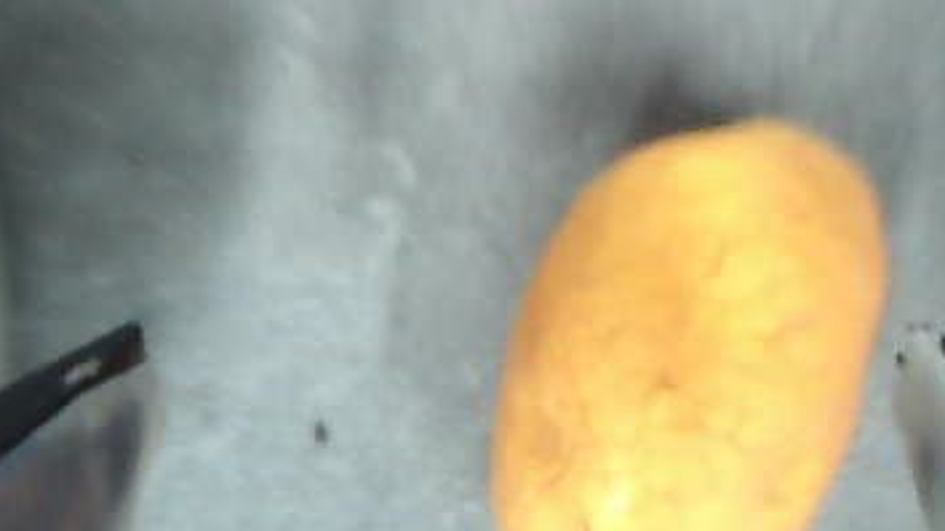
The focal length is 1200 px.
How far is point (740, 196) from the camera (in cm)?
19.1
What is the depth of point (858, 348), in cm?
19.2
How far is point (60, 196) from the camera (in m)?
0.26
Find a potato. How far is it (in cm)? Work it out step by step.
Position in the image: (692, 372)
Edges: (507, 343), (856, 422)
Apparent size = sqrt((856 - 507)^2 + (422 - 343)^2) = 358 px
Real size ≈ 5.8 cm
Depth = focal length * real size / apparent size = 1200 * 5.8 / 358 = 19.4 cm
